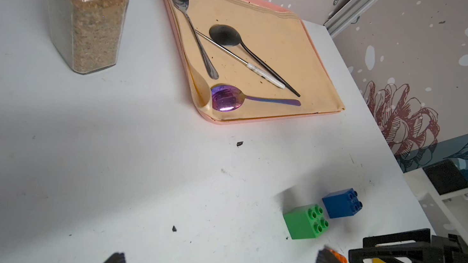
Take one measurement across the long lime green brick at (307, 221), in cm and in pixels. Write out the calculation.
True size: about 4.8 cm
Edges: (288, 229), (323, 216)
Apparent size = sqrt((323 - 288)^2 + (229 - 216)^2) = 37 px
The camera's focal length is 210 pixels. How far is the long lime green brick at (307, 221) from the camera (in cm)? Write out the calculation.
Distance from the camera = focal length * true size / apparent size = 210 * 4.8 / 37 = 27.2 cm
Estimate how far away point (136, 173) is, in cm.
21.7
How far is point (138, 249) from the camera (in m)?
0.194
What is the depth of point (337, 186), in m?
0.387
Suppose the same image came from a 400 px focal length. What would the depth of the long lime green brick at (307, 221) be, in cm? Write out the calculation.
Distance from the camera = focal length * true size / apparent size = 400 * 4.8 / 37 = 51.9 cm
